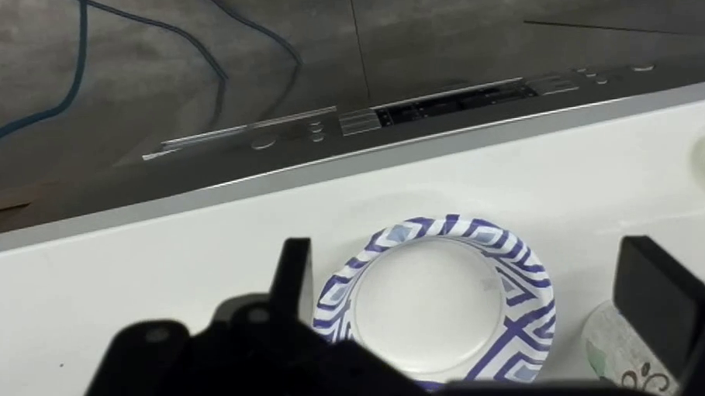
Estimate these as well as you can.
Query: Is distance camera to the spot at pixel (701, 122) smaller than 70 centimetres? (yes/no)
Result: Yes.
Query: What's the distance between the spot at pixel (630, 179) and the spot at pixel (399, 275)? [centimetres] Spell it out.
Result: Sixteen centimetres.
Query: Give me the range from the camera to the spot at pixel (364, 94). [centimetres] Spell it out.
Result: One hundred eighteen centimetres.
Query: Nearer to camera: the spot at pixel (630, 179), or the spot at pixel (196, 87)?
Result: The spot at pixel (630, 179).
Query: Is it the case that the spot at pixel (450, 239) lies farther from the camera than the spot at pixel (343, 29)? (yes/no)
Result: No.
Query: what is distance of the spot at pixel (399, 275) to the camera
[centimetres] Spell it out.
Result: Thirty-seven centimetres.
Query: How far from the spot at pixel (364, 94) is the spot at pixel (343, 29)? [centimetres] Spell it out.
Result: Fourteen centimetres.
